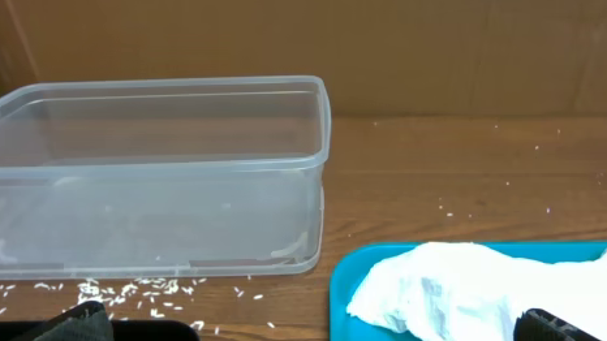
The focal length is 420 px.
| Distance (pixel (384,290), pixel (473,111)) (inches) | 15.5 |
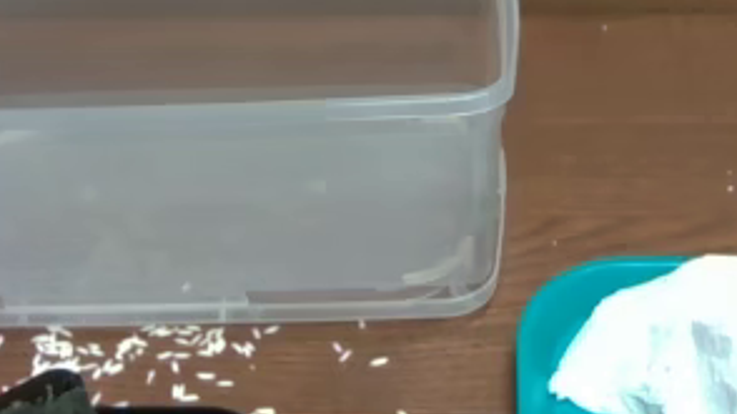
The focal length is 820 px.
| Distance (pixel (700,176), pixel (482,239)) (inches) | 5.7 |
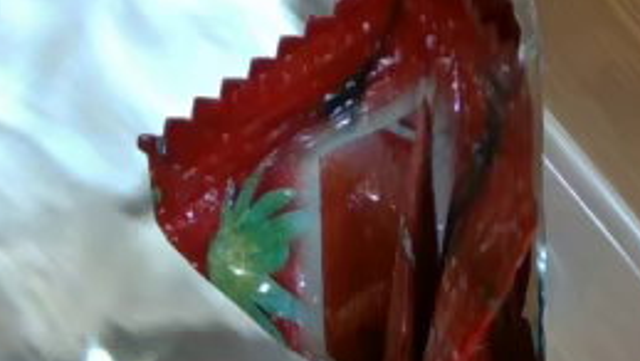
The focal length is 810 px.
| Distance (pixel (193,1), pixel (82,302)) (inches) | 4.8 |
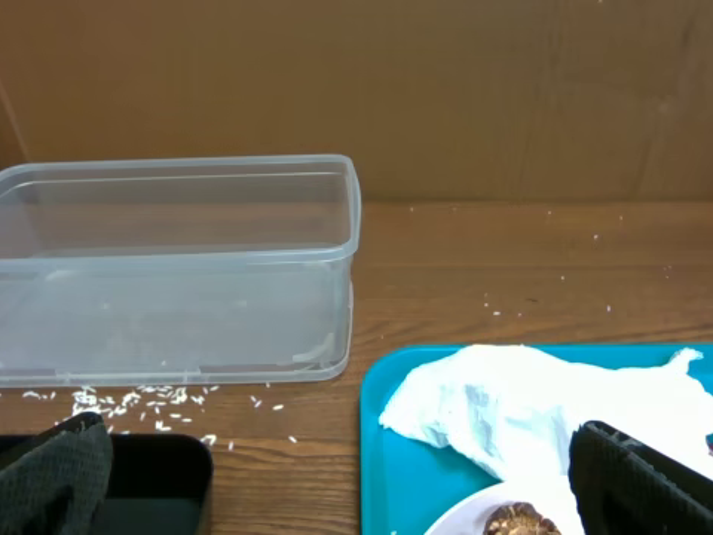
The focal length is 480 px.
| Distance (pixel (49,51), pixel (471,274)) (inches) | 21.0 |
